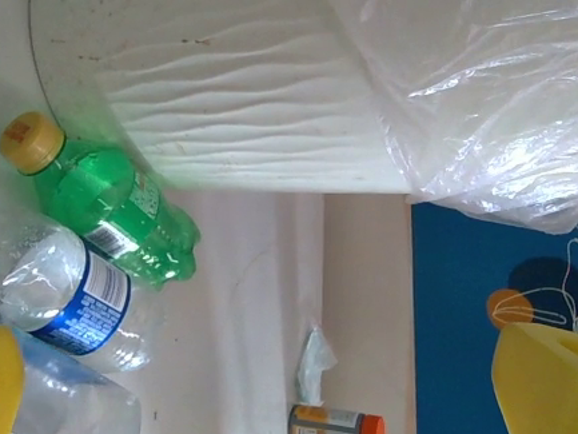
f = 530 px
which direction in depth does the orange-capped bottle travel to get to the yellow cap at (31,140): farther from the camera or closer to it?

closer

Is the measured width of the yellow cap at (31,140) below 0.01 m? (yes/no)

No.

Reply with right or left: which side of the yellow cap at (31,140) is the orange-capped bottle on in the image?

right

